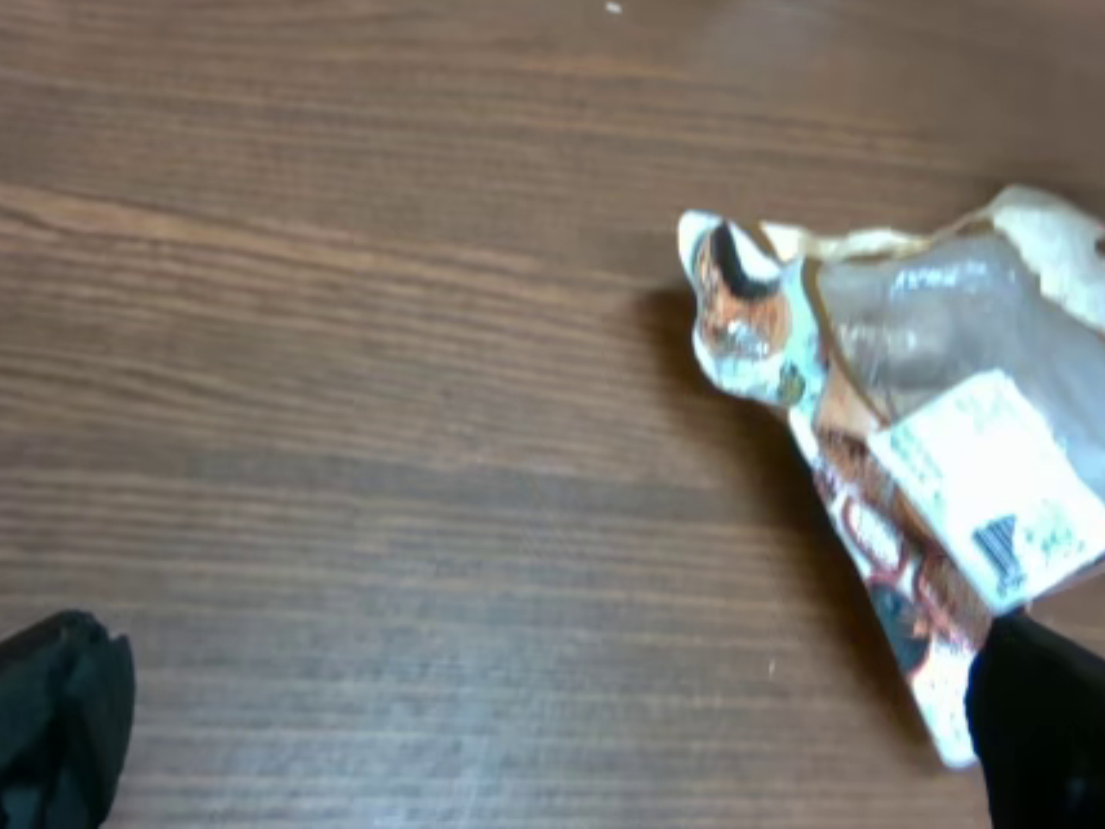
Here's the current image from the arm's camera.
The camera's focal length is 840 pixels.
* **grip width for the white label at x=974, y=458:** 50 mm.
* **range to the barcode at x=992, y=535:** 191 mm.
* **camera range to the white label at x=974, y=458:** 202 mm.
